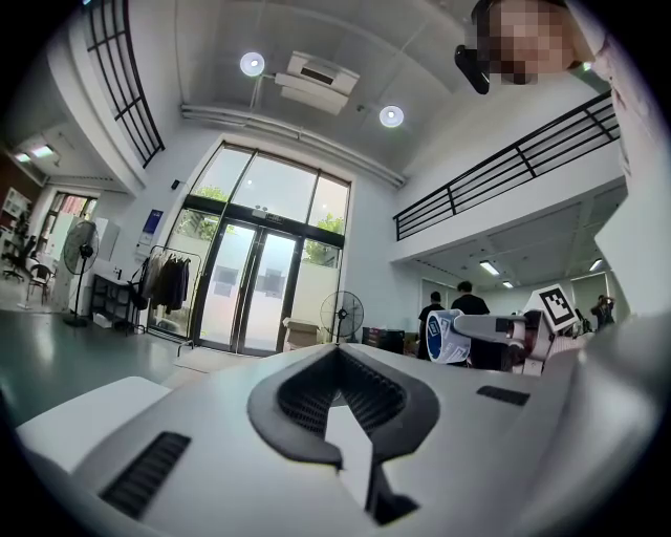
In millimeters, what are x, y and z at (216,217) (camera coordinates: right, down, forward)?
(-2269, -961, 2533)

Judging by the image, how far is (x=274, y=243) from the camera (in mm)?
2922

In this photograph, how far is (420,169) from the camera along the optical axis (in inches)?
132.49

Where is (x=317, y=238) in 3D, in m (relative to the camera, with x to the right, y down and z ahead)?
(-0.382, -0.610, 3.244)

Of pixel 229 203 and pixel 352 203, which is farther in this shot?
pixel 352 203

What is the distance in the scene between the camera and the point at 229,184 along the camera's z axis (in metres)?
2.712

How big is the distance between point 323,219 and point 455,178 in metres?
2.895

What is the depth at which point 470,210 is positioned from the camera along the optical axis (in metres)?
2.069

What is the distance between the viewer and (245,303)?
8.276 feet

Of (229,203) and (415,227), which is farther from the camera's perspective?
(415,227)

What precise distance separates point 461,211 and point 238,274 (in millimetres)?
4118

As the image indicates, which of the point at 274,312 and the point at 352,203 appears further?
the point at 352,203

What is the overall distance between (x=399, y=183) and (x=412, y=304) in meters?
3.276

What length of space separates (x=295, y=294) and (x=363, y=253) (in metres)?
1.627

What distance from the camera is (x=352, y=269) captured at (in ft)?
10.331

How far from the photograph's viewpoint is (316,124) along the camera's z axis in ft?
10.990

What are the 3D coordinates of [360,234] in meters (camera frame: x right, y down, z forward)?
(0.538, -0.734, 3.394)

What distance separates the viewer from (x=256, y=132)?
277.1 centimetres

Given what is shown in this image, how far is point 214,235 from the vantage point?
242.3cm

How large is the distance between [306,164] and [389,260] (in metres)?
3.114

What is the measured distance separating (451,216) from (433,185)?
1056 millimetres
